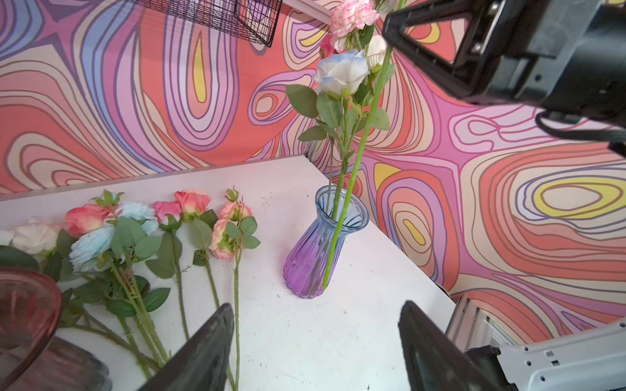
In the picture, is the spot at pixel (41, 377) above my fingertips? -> No.
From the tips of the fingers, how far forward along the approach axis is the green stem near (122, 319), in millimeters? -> 160mm.
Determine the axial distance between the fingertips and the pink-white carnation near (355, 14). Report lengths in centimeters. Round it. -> 32cm.
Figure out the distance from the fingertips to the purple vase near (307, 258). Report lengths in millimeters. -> 330mm.
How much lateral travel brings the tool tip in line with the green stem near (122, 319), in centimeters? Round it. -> Left: 29cm.
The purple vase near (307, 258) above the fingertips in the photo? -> Yes.
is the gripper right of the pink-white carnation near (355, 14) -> No.
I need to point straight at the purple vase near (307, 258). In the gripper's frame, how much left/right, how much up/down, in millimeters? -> Left: 10mm / down: 205mm.
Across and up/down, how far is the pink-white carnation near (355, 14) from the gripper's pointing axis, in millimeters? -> Right: 62mm / up: 160mm.
